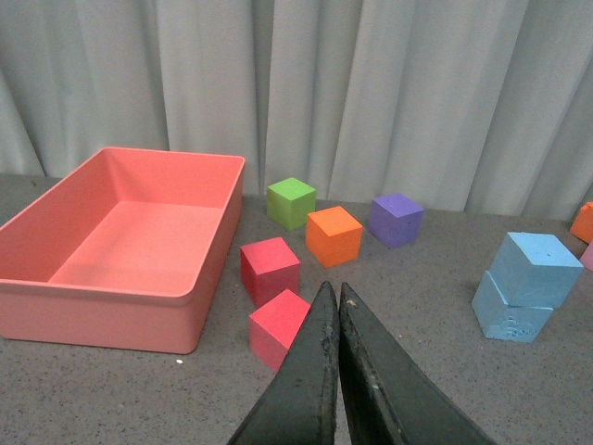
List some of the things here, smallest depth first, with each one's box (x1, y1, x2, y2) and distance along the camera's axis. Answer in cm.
- pink cube: [249, 289, 310, 372]; 37.9 cm
- light blue cube: [489, 233, 583, 308]; 38.9 cm
- light blue cube: [472, 272, 553, 343]; 43.8 cm
- pink cube: [240, 237, 300, 308]; 45.6 cm
- orange cube: [305, 206, 362, 268]; 52.4 cm
- pink plastic bin: [0, 147, 245, 353]; 56.4 cm
- purple cube: [368, 194, 423, 248]; 57.3 cm
- pink cube: [580, 243, 593, 271]; 59.3 cm
- green cube: [267, 178, 316, 230]; 60.3 cm
- gray curtain: [0, 0, 593, 219]; 60.4 cm
- orange cube: [570, 201, 593, 244]; 65.6 cm

